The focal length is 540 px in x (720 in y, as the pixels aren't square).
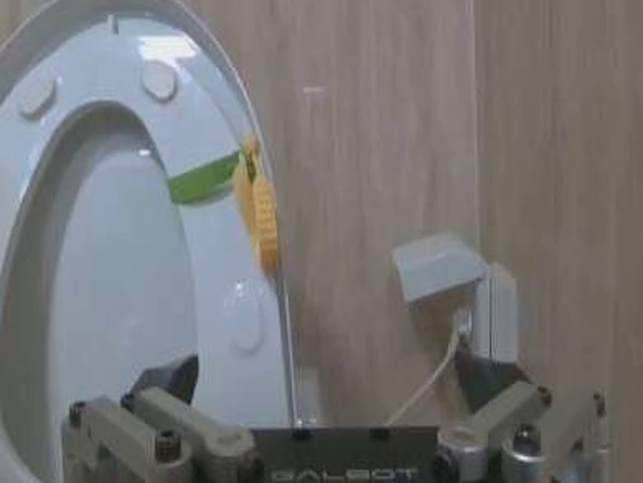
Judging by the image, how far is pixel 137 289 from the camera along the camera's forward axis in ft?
1.86

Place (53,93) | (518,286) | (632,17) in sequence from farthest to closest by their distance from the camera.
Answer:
(518,286) → (53,93) → (632,17)

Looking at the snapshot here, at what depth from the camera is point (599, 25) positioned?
1.610ft

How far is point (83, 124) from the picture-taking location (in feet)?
1.84

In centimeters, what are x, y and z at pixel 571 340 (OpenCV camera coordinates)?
(26.2, 7.7, 57.1)

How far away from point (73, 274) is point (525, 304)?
1.774 ft

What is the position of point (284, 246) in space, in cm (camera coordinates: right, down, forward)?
(-5.9, 0.5, 85.2)

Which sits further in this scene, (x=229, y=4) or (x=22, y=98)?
(x=229, y=4)

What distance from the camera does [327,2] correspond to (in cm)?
81.5

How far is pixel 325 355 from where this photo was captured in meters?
0.87

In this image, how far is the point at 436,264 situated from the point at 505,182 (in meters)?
0.13

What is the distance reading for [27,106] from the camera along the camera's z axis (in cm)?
54.3

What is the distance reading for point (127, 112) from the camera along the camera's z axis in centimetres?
55.3

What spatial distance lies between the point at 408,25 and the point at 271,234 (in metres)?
0.46

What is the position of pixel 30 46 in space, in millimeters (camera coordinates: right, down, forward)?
(-321, -161, 573)

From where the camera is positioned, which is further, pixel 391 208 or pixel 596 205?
pixel 391 208

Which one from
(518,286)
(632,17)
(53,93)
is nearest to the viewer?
(632,17)

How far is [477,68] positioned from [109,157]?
547 mm

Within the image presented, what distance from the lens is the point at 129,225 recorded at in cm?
57.1

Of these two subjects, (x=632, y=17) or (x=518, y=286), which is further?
(x=518, y=286)

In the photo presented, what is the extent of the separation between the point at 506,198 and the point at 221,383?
43.8 cm

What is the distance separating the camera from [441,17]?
82.3 centimetres
